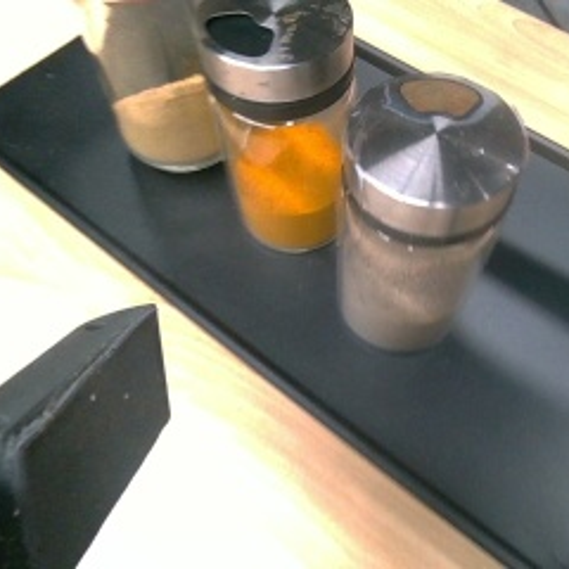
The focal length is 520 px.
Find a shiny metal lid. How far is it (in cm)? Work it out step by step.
Position in the image: (435, 133)
Edges: (348, 141), (521, 170)
Apparent size = sqrt((521 - 348)**2 + (170 - 141)**2) = 175 px
Actual size ~ 5.8 cm
Depth = focal length * actual size / apparent size = 520 * 5.8 / 175 = 17.2 cm
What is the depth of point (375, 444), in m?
0.234
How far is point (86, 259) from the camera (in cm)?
28.0
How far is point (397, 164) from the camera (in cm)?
16.7
